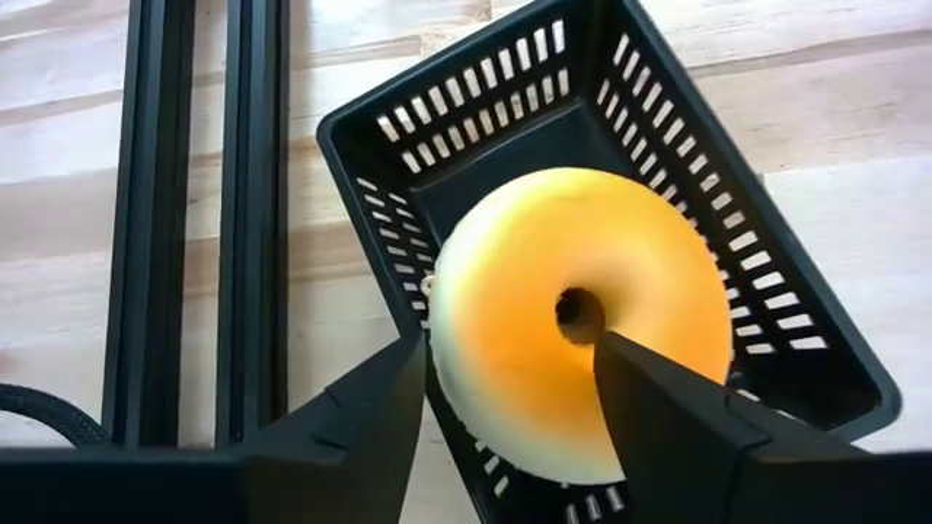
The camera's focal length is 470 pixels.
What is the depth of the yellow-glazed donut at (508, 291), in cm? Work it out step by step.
Actual size ~ 7.6 cm
Edge pixels: (465, 423), (680, 214)
Apparent size = sqrt((680 - 465)**2 + (423 - 214)**2) = 300 px
Depth = focal length * actual size / apparent size = 470 * 7.6 / 300 = 11.9 cm
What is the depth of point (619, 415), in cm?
9.1
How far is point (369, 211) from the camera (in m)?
0.150
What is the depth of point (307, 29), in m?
0.227
